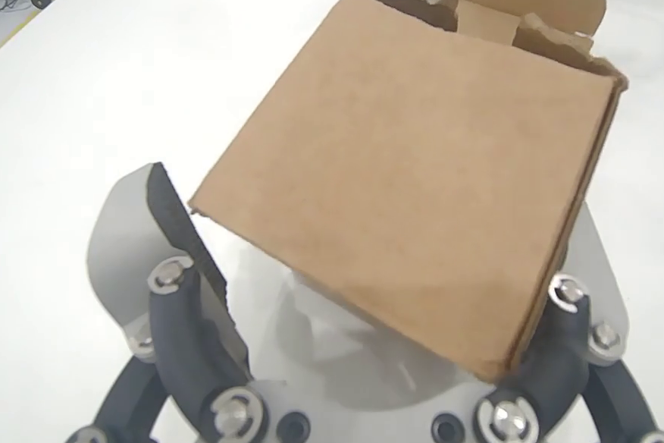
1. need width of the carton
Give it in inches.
Probably around 3.4 inches.
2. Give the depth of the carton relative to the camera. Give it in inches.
Its depth is about 3.6 inches.
